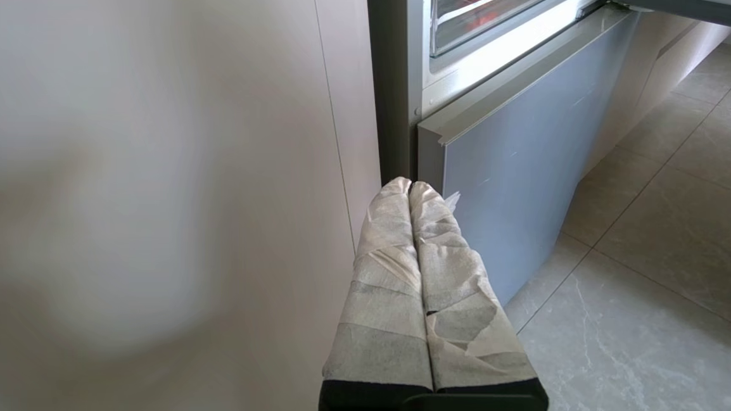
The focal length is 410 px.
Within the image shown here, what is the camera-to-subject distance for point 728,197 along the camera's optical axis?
147.1 cm

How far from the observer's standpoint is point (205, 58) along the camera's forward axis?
339 mm

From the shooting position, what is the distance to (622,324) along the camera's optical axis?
116.9 centimetres

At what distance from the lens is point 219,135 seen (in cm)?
38.2

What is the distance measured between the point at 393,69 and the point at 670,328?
3.866 feet

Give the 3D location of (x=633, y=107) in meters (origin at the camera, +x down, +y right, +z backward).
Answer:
(-0.354, 0.975, -1.483)

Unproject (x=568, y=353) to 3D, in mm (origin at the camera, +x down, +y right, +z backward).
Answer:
(412, 565, -1119)

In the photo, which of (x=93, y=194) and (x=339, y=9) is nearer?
(x=93, y=194)

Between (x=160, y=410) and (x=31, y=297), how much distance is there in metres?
0.249

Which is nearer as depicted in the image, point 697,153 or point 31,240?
point 31,240

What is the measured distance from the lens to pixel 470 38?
603 millimetres

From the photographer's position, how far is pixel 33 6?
25.3 centimetres

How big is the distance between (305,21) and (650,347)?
125.3 centimetres

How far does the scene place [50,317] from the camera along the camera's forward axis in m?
0.352

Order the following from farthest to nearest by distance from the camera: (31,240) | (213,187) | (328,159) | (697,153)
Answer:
1. (697,153)
2. (328,159)
3. (213,187)
4. (31,240)

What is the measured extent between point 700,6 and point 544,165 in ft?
1.161

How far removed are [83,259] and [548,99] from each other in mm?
664

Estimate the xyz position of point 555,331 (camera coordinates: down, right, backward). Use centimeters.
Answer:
(36.5, 55.0, -117.0)

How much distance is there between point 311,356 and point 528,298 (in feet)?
2.636

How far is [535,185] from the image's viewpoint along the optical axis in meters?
0.843

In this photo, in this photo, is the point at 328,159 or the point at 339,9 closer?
the point at 339,9

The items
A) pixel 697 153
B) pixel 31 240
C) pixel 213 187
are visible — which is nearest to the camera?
pixel 31 240

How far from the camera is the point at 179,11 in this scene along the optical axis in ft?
1.015
